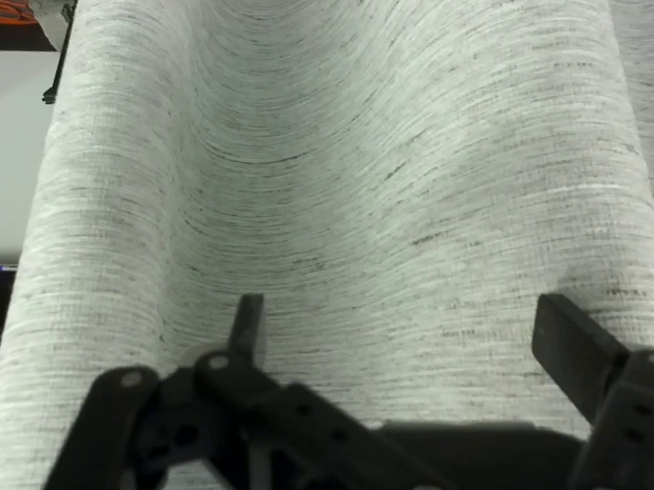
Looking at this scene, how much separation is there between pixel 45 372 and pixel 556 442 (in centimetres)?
15.9

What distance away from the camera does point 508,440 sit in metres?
0.09

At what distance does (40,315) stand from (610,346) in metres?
0.18

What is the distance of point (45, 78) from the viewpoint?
66.92 inches

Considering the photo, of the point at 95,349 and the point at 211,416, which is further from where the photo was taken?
the point at 95,349

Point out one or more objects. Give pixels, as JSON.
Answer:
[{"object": "curtain", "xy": [304, 218]}]

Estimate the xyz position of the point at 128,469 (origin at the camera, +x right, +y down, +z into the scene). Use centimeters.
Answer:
(-3.4, 3.9, 8.4)

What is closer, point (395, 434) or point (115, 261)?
point (395, 434)

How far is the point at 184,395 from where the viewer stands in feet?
0.36

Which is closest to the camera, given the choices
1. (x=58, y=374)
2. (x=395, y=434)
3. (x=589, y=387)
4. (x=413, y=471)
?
(x=413, y=471)

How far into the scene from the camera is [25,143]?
63.46 inches

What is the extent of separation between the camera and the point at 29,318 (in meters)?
0.18

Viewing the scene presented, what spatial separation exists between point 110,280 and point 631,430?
0.565 ft

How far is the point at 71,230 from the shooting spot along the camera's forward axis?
0.20 m

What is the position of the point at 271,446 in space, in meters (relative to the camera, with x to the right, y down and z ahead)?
(-0.010, 0.037, 0.091)

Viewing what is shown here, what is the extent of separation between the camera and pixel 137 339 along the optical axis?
192 mm

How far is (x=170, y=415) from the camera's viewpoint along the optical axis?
109 millimetres

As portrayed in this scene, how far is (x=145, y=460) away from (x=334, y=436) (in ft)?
0.15
